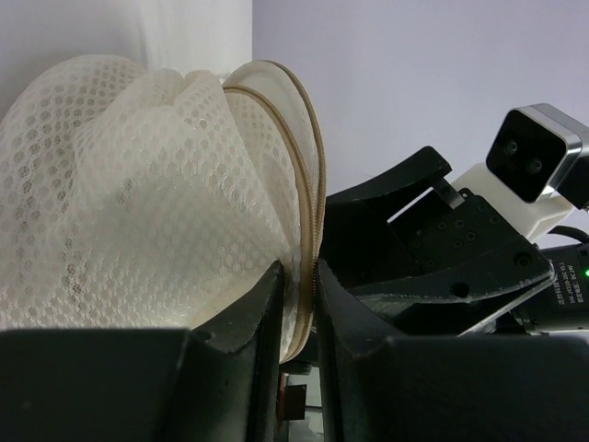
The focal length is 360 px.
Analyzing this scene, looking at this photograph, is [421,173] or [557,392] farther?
[421,173]

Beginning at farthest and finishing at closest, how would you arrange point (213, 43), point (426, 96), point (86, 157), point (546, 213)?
point (426, 96)
point (213, 43)
point (546, 213)
point (86, 157)

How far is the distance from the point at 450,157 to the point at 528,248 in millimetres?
570

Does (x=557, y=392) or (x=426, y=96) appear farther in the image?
(x=426, y=96)

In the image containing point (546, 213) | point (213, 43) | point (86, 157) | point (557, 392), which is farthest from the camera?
point (213, 43)

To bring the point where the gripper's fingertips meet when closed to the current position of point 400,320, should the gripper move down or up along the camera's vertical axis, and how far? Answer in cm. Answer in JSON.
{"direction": "down", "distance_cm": 3.0}

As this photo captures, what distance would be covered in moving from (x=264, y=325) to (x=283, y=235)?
0.167ft

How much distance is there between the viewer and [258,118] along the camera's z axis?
0.133m

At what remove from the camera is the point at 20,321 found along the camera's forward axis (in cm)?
11.6

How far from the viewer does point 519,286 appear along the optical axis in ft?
0.531

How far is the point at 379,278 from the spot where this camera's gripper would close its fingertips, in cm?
8.9

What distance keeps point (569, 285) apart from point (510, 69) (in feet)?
1.742

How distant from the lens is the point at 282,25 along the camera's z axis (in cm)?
60.5

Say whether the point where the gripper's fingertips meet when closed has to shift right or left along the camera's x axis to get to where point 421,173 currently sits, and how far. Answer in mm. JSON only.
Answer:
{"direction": "right", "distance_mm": 74}

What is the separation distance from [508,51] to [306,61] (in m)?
0.342

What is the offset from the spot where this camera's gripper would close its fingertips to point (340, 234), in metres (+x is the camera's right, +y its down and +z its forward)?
(0.026, -0.011, 0.068)

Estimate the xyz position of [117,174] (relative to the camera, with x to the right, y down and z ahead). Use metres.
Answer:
(-0.056, -0.015, 0.110)

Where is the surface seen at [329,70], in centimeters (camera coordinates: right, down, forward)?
(5.2, -26.9, 63.5)

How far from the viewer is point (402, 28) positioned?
1.964 feet

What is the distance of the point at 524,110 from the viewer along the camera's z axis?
19.6 centimetres

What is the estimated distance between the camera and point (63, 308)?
0.117m

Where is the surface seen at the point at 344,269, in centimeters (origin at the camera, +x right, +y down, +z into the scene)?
(2.9, 3.1, 23.6)

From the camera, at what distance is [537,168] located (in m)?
0.195

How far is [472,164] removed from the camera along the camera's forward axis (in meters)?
0.691

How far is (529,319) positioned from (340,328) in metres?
0.212

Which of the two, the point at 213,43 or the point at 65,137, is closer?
the point at 65,137
